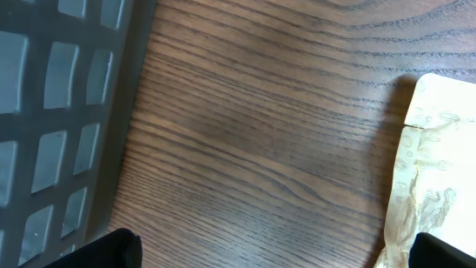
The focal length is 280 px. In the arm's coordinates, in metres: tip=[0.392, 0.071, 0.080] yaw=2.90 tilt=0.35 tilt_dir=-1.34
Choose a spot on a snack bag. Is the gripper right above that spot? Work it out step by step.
Snack bag: at (470, 194)
Going straight down, the gripper lands at: (292, 180)
Offset right in the picture ≈ 0.082 m
Offset up in the picture ≈ 0.010 m (measured parallel to the ground, though from here the point appears below the landing spot)
Picture right, in the arm's axes = (cos(yaw), sin(yaw)) = (cos(2.90), sin(2.90)) = (-0.971, 0.239)
Picture up, in the arm's axes = (-sin(yaw), cos(yaw)) = (-0.239, -0.971)
Move = offset right · picture right + offset up · picture up = 0.082 · (-0.971, 0.239) + 0.010 · (-0.239, -0.971) = (-0.082, 0.010) m
New position = tip + move = (0.392, 0.071) + (-0.082, 0.010) = (0.310, 0.081) m
Distance to move = √((-0.082)² + 0.010²) = 0.083 m
Lined up (within 0.02 m)? 0.083 ≥ 0.02, so no
